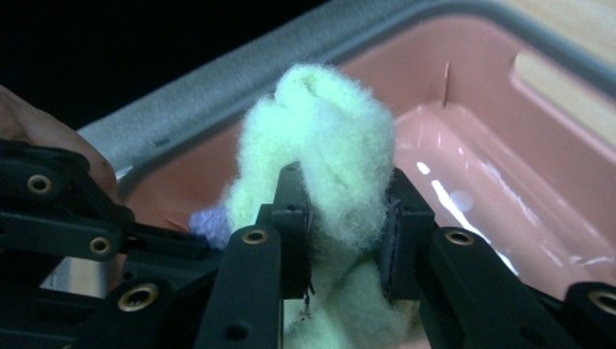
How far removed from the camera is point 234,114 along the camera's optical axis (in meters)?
0.204

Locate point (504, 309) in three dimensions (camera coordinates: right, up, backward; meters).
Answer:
(0.031, -0.021, -0.050)

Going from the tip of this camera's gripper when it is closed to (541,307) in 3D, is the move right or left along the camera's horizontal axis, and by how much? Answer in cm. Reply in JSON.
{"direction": "right", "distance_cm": 2.8}

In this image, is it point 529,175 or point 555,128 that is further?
point 529,175

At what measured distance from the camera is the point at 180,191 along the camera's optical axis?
0.229 meters

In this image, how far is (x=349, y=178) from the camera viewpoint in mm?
80

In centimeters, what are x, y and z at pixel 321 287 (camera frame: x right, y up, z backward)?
(0.4, -3.0, -8.4)

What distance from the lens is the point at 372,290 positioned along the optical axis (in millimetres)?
81

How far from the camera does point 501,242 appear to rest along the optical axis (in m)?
0.198

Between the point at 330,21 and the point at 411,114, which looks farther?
the point at 330,21

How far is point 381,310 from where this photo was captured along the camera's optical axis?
80 mm

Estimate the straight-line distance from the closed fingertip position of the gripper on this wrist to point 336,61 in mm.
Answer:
125

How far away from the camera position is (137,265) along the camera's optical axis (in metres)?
0.080

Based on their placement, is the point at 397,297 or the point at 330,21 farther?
the point at 330,21

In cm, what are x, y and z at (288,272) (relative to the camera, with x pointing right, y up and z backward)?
(-0.4, -2.3, -7.5)

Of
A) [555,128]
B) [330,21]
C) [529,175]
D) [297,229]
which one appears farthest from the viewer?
[330,21]

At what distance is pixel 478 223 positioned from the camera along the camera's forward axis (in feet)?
0.681

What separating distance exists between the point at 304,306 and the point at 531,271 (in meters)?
0.169

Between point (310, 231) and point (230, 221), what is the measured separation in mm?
29

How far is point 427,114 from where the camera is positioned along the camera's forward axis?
257 mm

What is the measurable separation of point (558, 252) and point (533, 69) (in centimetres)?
10.8

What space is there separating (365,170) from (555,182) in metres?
0.183

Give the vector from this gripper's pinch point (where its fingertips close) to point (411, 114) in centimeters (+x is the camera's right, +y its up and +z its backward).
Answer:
(7.8, 5.6, -14.9)

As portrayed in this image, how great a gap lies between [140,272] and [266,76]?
0.895ft

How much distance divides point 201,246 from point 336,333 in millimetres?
45

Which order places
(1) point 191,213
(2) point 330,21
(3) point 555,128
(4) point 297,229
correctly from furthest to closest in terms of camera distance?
(2) point 330,21 → (1) point 191,213 → (3) point 555,128 → (4) point 297,229

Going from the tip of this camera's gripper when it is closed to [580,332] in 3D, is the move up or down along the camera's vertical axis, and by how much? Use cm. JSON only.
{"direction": "down", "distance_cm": 2.0}
